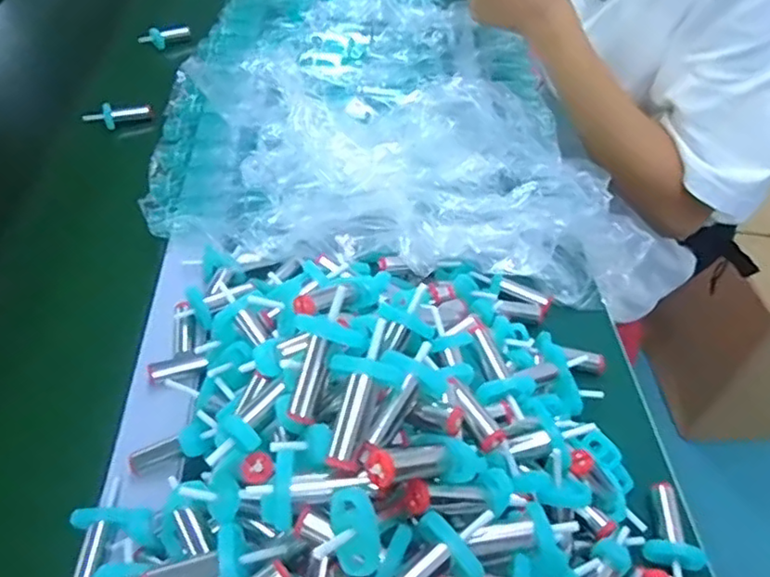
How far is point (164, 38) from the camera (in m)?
0.734
